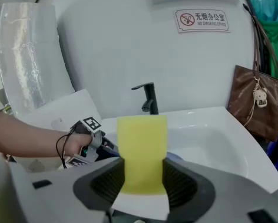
**Camera distance of the yellow scrubber near (141, 141)?**
roughly 10.3 cm

**is the point at (190, 105) more distant from the lens than the point at (186, 122)
Return a boolean.**
true

**Need depth of the point at (164, 62) from the camera.**
roughly 36.9 cm

**Is the point at (185, 120) less than 76 cm from the camera? Return a boolean.**
true

**Find the distance between the point at (140, 144) and the yellow scrubber near (141, 141).**
roughly 0.3 cm

**From the camera's point of view, is the point at (208, 137) more than 10 cm away? Return a boolean.**
true

